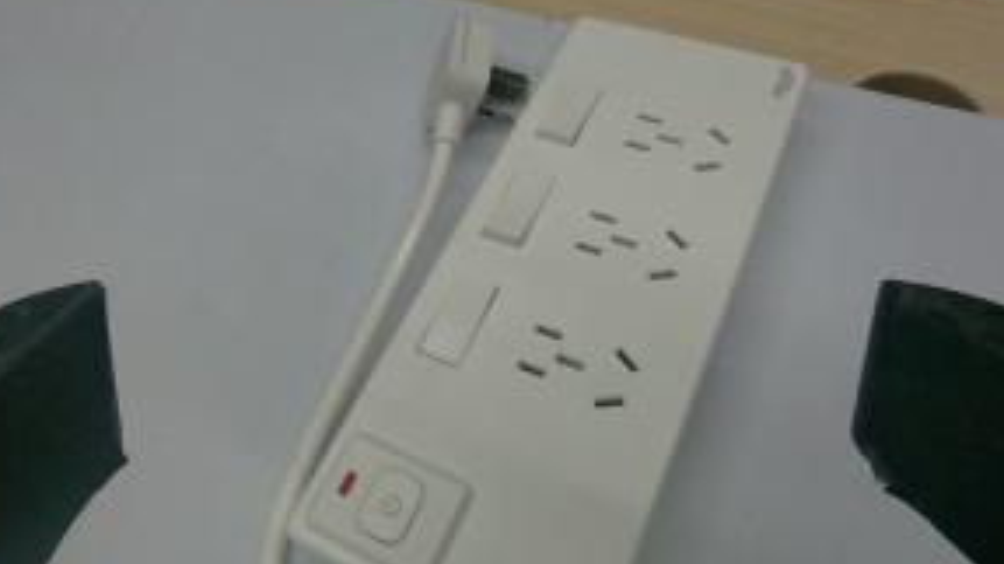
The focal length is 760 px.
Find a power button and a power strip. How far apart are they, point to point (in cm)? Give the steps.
Power button: at (393, 495), depth ~ 20.3 cm
Power strip: at (481, 492), depth ~ 20.1 cm
Gap in the image plane ~ 2.3 cm
Depth gap = 20.3 - 20.1 = 0.2 cm
Straight-line distance = sqrt(gap in the image plane**2 + depth gap**2) = sqrt(2.3**2 + 0.2**2) = 2.3 cm
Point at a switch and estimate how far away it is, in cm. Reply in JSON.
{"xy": [508, 225], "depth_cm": 24.4}
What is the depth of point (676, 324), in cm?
21.8
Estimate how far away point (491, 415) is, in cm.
21.2
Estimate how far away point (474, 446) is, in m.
0.208
